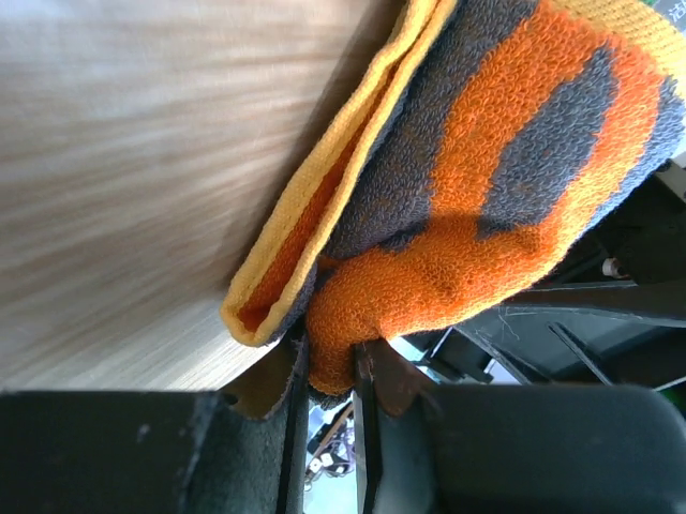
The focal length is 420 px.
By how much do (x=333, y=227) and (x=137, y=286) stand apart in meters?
0.05

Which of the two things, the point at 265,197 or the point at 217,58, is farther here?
the point at 265,197

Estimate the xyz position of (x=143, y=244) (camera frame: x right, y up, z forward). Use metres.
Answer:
(-0.037, 0.003, 0.077)

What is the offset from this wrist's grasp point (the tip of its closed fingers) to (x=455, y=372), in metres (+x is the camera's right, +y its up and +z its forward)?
(0.138, -0.119, 0.362)

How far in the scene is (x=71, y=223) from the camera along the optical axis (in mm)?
61

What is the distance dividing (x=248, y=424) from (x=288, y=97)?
7.0cm

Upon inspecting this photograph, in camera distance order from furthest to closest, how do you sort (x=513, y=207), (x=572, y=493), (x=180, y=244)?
1. (x=513, y=207)
2. (x=180, y=244)
3. (x=572, y=493)

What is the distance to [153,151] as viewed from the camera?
6.6 cm

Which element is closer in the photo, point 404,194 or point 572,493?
point 572,493

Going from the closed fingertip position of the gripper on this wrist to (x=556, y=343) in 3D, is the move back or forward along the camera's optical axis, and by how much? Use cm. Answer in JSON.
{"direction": "forward", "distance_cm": 2.2}

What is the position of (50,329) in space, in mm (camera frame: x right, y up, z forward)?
(-50, -12, 70)

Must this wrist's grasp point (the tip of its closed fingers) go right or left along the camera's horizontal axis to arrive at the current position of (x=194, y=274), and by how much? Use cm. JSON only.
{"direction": "left", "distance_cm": 3.2}

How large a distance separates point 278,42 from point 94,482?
71 millimetres

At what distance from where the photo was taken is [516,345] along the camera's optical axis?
0.17 metres

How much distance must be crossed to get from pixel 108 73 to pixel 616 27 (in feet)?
0.33

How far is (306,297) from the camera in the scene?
115mm

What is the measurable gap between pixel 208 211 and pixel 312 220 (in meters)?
0.03

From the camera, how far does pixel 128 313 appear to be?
8.6 centimetres

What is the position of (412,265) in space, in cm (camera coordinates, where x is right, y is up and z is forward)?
(1.8, -0.2, 11.4)

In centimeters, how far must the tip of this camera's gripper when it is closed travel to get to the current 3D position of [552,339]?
9.2

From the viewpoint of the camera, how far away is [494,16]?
0.09 meters

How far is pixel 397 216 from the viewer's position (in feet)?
0.37

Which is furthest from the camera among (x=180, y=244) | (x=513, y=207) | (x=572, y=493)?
(x=513, y=207)

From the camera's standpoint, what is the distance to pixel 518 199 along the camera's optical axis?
108mm

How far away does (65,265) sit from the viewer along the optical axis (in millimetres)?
65

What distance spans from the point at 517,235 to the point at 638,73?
1.73 inches

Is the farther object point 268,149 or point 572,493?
point 268,149
